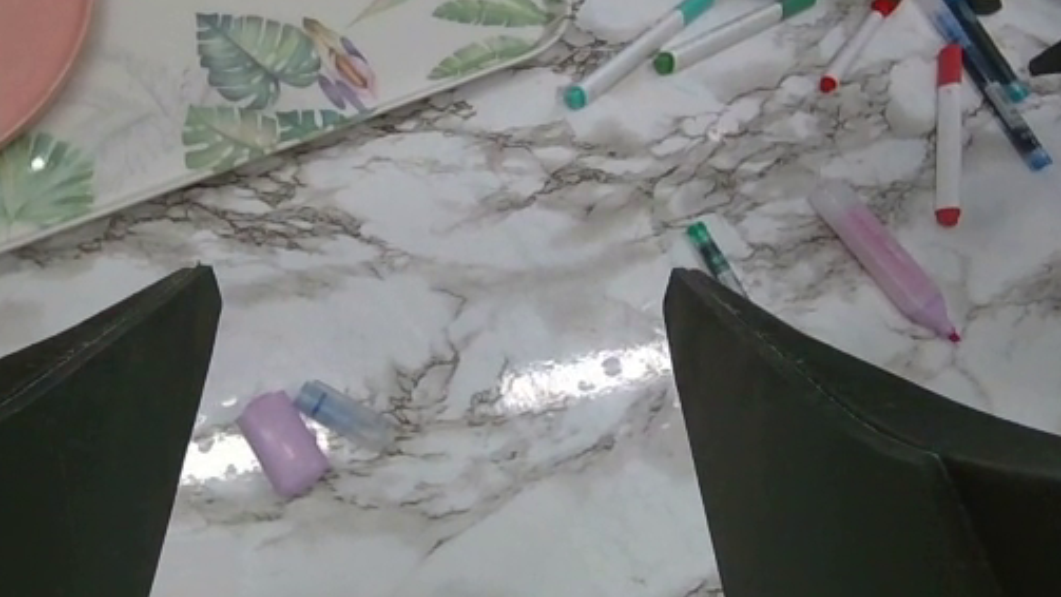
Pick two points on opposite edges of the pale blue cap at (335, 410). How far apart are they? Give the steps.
True size ≈ 4.8 cm
Opposite edges: (296, 390), (391, 440)
Size in the image = √((391 - 296)² + (440 - 390)²) = 107 px
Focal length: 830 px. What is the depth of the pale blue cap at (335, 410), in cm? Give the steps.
Depth = focal length · true size / size in the image = 830 · 4.8 / 107 = 37.2 cm
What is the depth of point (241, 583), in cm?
33.6
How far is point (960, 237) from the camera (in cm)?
46.0
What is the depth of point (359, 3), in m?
0.453
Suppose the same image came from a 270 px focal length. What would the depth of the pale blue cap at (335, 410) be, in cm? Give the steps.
Depth = focal length · true size / size in the image = 270 · 4.8 / 107 = 12.1 cm
